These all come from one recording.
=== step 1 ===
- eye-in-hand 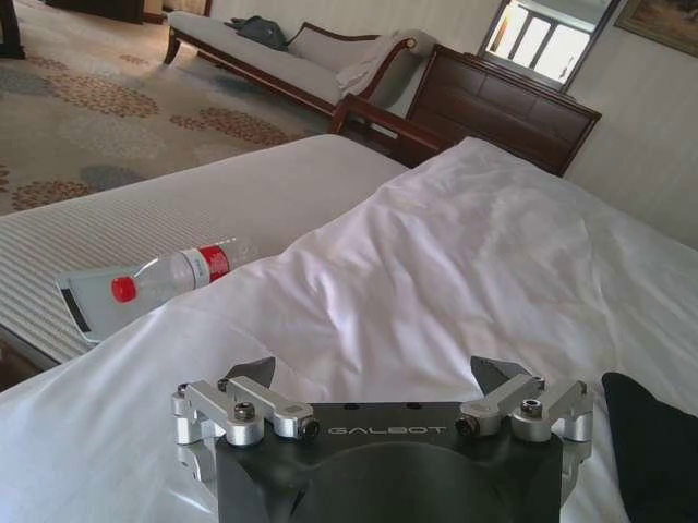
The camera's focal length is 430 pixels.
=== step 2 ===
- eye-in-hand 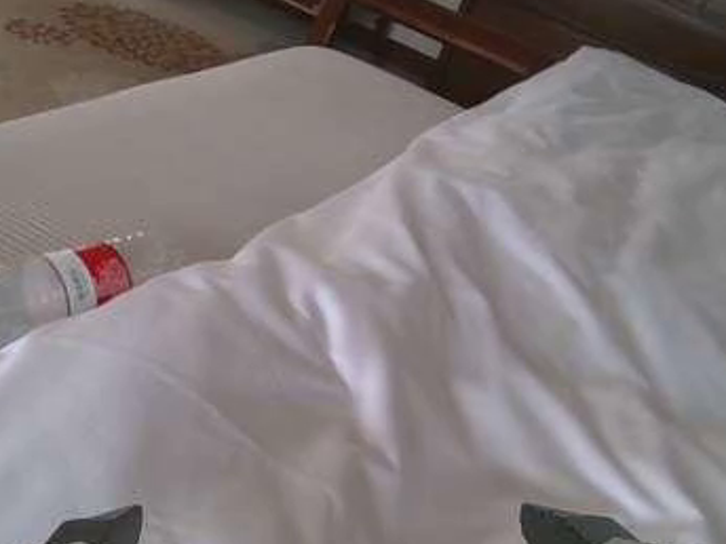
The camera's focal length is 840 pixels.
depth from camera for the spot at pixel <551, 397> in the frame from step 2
~0.46 m
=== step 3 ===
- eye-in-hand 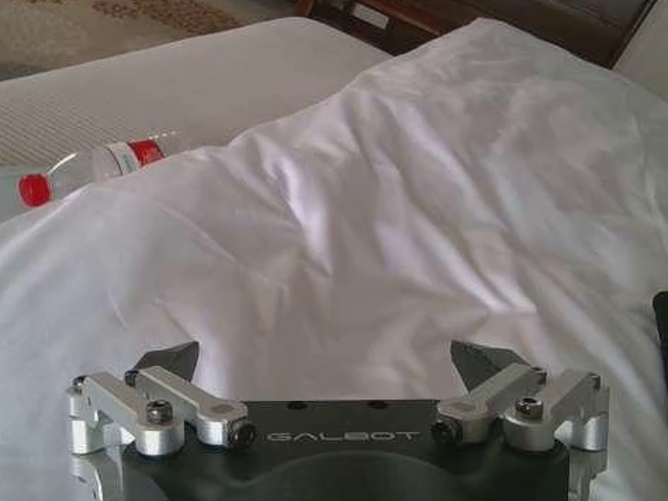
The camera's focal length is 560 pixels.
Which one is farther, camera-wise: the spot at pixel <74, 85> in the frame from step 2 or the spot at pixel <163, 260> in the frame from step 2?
the spot at pixel <74, 85> in the frame from step 2
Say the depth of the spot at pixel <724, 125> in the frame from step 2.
~1.36 m
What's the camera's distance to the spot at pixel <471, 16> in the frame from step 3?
~2.91 m
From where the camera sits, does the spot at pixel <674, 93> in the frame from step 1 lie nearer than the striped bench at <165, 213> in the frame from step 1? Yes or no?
no
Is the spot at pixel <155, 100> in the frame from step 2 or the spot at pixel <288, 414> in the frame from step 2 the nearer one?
the spot at pixel <288, 414> in the frame from step 2
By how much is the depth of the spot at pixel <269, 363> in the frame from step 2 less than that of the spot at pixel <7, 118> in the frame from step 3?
0.29 m
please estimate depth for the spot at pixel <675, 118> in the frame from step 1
~2.88 m
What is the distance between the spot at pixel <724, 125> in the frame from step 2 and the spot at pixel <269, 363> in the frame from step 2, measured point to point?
~1.19 m
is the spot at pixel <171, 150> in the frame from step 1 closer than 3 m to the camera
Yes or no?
yes
